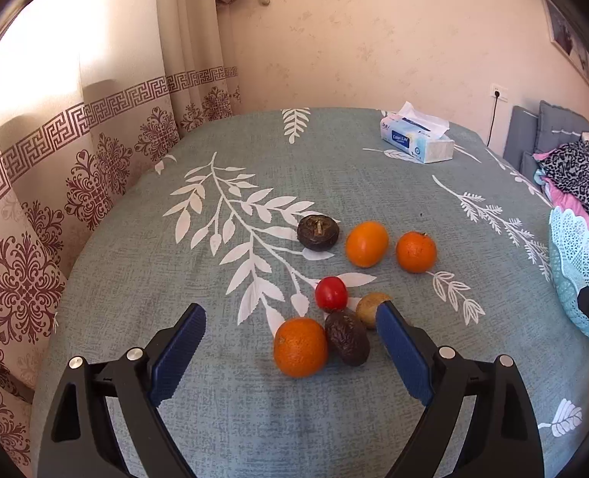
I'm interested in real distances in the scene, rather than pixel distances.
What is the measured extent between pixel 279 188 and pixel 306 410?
0.819 ft

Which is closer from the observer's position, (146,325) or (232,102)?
(146,325)

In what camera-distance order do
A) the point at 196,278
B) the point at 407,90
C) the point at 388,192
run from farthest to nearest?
the point at 407,90, the point at 388,192, the point at 196,278

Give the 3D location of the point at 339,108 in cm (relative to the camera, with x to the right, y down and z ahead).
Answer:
(11.0, -31.3, 49.5)

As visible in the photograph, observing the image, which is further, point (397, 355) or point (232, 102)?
point (232, 102)

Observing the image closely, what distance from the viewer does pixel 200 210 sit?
26.9 cm

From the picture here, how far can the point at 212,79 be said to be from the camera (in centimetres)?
61.4

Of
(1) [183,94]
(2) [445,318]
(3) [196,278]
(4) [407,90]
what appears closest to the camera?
(2) [445,318]

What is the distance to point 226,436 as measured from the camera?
0.104 meters

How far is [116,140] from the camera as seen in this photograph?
0.359 metres

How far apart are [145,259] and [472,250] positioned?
0.353 meters

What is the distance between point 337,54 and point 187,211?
1.067 m

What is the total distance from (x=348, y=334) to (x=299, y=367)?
3.5cm

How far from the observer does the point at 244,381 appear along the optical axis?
13.4 centimetres

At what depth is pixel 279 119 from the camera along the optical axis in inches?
18.75

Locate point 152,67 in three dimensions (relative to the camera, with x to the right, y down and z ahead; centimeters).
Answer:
(-31.4, -38.3, 34.4)

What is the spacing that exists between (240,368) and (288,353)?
4.5 cm

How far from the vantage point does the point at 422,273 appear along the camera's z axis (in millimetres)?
193

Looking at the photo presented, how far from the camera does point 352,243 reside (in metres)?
0.194

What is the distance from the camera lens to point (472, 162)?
13.99 inches

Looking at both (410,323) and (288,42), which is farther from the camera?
(288,42)

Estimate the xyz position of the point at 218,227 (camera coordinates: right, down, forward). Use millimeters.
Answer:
(-84, -12, 250)

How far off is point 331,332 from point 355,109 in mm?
531
